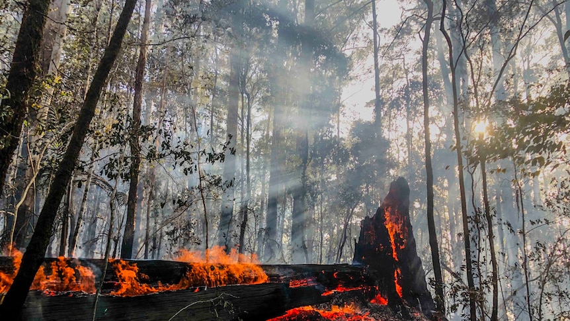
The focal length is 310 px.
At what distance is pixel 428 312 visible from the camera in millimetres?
6641

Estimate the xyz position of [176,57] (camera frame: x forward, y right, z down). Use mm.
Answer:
(14422, -4989, -4729)

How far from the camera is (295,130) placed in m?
24.2

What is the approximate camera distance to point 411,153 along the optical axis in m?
28.4

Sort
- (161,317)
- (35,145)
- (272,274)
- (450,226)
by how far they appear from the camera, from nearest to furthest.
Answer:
1. (161,317)
2. (272,274)
3. (35,145)
4. (450,226)

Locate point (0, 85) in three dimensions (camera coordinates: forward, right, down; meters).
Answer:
(3.83, -3.48, -0.92)

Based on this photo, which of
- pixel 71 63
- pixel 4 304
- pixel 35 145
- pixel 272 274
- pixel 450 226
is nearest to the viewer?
pixel 4 304

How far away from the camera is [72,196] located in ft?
25.4

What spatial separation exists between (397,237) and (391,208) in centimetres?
71

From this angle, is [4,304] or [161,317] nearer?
[4,304]

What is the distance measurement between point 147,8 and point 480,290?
10.00 metres

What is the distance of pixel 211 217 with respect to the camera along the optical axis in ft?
73.7

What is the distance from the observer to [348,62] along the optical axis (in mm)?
22219

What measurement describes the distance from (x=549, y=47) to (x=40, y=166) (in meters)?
34.2

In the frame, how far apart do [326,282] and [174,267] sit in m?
3.00

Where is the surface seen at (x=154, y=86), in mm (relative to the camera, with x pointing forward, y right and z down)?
(10609, -4433, -2514)

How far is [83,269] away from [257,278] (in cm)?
236

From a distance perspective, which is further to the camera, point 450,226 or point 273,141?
point 450,226

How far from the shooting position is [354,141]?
24.2 m

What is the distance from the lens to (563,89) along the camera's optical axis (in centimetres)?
432

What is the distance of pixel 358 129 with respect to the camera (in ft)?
79.0

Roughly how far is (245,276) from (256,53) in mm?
18304

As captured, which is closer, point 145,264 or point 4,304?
point 4,304
